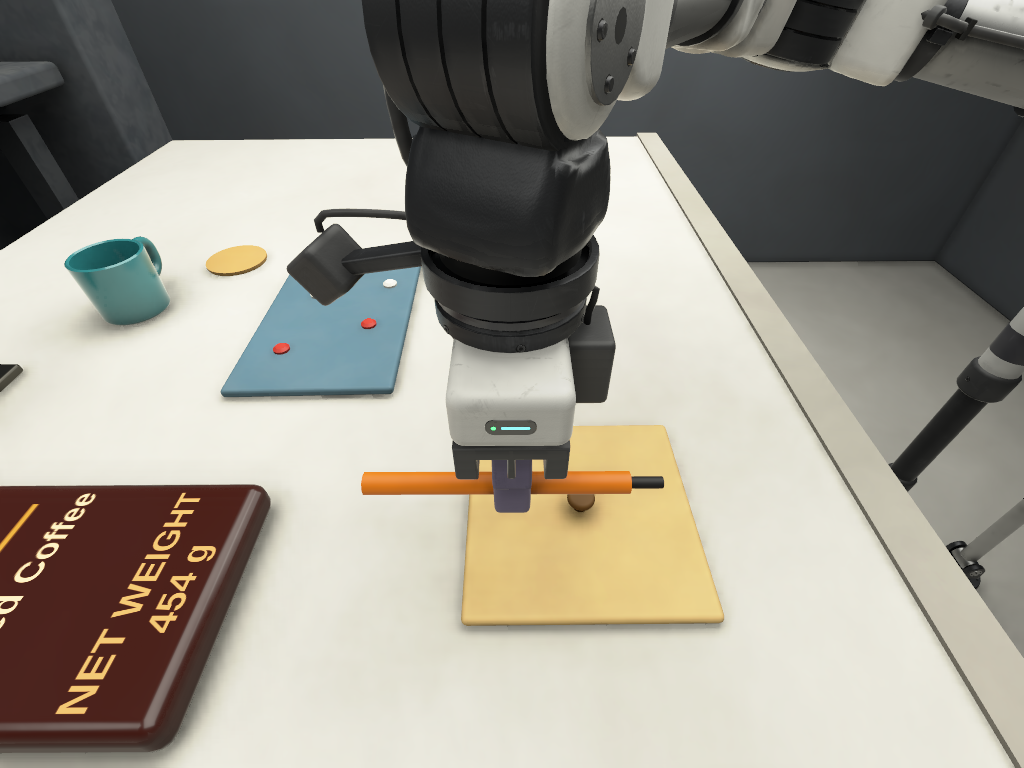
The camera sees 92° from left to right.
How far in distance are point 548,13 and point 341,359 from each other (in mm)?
420

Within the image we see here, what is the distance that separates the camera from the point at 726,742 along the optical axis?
10.55 inches

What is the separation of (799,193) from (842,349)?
64.2 cm

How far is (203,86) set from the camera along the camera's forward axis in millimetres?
1631

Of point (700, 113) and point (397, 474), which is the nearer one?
point (397, 474)

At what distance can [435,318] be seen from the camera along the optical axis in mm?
558

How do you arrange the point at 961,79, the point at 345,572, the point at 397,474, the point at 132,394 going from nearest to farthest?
the point at 397,474 → the point at 345,572 → the point at 961,79 → the point at 132,394

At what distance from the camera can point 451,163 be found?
16.2cm

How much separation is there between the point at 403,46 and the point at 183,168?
1009 mm

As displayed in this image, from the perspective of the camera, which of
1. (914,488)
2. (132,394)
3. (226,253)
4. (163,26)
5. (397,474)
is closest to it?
(397,474)

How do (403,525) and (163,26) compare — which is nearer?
(403,525)

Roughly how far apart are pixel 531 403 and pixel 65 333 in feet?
2.021

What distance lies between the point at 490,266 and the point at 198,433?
15.17 inches

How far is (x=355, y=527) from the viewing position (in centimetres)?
36.5

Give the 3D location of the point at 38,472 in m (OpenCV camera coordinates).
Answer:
(-0.384, 0.072, 0.404)

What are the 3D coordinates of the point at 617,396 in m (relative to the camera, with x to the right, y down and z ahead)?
(0.098, 0.012, 0.464)

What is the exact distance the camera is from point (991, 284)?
182.2cm

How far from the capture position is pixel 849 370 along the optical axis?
1575mm

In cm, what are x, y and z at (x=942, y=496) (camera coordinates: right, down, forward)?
(106.0, 27.7, 122.8)

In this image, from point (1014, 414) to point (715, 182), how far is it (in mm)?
1158

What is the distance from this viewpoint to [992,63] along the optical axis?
34.9 cm

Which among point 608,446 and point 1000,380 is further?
point 1000,380

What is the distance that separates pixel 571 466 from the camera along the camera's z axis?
1.296ft
